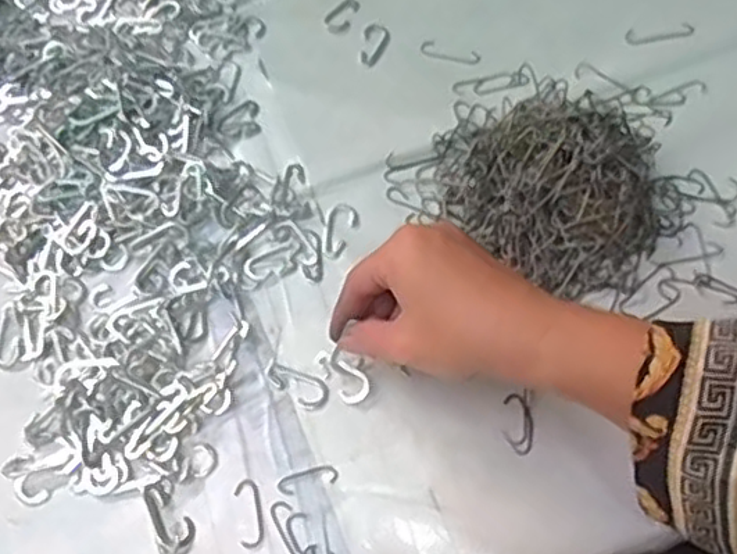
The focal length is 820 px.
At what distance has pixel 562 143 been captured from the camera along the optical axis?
0.47 m

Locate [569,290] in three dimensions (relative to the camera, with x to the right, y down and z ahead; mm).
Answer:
(114, 8, 467)

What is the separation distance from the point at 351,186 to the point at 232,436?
0.17 metres

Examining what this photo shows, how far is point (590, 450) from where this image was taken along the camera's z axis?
418 mm

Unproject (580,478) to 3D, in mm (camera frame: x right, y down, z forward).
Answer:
(107, 101, 414)

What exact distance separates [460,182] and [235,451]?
8.08 inches

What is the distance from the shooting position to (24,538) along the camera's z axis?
409mm

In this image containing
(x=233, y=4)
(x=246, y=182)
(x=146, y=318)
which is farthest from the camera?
(x=233, y=4)

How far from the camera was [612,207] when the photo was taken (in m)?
0.46

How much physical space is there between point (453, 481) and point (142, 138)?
28.5 cm

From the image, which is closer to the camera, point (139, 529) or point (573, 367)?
point (573, 367)

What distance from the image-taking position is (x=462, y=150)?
1.678ft

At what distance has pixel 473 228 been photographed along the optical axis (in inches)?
19.04

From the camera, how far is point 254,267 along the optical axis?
1.581ft

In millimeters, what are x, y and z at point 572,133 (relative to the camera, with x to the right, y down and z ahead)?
(115, -80, 466)

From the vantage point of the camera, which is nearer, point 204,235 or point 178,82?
point 204,235

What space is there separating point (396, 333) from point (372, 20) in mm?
296

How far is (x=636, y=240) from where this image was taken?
469mm

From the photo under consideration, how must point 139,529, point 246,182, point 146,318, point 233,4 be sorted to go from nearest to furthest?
point 139,529 < point 146,318 < point 246,182 < point 233,4

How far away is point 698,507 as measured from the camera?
35.0 centimetres

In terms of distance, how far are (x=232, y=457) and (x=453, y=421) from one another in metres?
0.12

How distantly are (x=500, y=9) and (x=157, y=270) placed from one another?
1.005 feet

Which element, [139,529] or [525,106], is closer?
[139,529]
